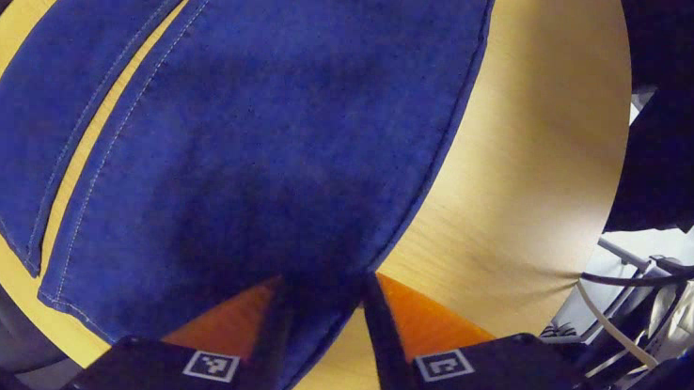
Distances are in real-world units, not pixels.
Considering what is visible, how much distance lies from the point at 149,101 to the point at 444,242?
194 millimetres

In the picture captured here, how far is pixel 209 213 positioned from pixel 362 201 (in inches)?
3.16

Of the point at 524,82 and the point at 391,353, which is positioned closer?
the point at 391,353

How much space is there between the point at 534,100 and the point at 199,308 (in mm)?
252

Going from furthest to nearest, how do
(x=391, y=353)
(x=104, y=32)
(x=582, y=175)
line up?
(x=582, y=175) → (x=104, y=32) → (x=391, y=353)

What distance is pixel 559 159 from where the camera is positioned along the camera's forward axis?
171 millimetres

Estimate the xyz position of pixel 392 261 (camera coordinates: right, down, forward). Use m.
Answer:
(0.025, 0.043, 0.162)

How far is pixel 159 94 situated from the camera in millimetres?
139

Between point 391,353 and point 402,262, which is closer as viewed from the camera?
point 391,353

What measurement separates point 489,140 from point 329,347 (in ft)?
0.549

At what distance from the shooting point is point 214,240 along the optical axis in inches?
5.73

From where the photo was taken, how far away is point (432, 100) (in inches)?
6.21

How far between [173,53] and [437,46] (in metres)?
0.162

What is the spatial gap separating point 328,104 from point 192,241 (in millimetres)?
111

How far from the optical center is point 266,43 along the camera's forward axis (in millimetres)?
142

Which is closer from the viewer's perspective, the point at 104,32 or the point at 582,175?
the point at 104,32

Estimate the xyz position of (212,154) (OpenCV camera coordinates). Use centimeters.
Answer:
(-7.1, -2.2, 14.5)

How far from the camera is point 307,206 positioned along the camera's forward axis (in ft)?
0.497

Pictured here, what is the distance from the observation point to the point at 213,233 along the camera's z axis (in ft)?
0.478

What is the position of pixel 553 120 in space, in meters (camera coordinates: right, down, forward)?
(0.146, -0.051, 0.169)

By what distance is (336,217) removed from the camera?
0.503ft

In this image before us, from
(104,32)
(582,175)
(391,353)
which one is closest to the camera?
(391,353)

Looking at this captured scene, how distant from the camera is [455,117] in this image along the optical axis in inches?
6.32
